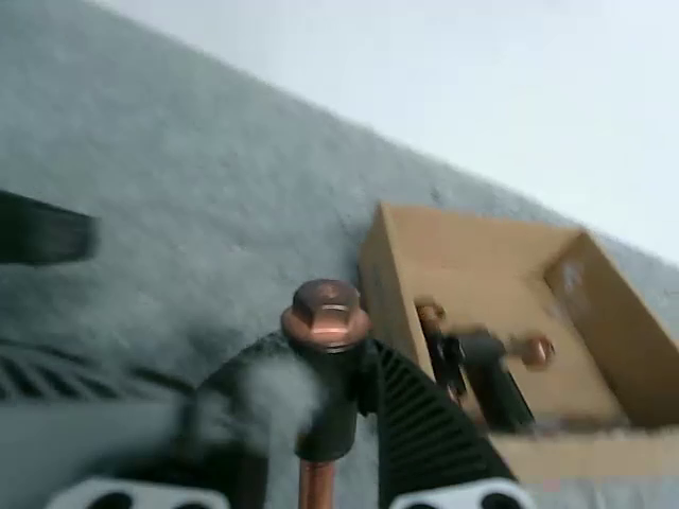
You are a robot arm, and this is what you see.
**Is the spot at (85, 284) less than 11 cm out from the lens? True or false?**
False.

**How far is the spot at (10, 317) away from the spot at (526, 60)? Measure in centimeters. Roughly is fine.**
It comes to 40 cm.

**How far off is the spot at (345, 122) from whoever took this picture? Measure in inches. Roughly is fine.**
That's 19 in.

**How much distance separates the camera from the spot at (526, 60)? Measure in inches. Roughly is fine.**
16 in.

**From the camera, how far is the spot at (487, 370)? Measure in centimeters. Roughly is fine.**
Depth: 25 cm.

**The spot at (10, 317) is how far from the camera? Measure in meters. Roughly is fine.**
Depth: 0.22 m.

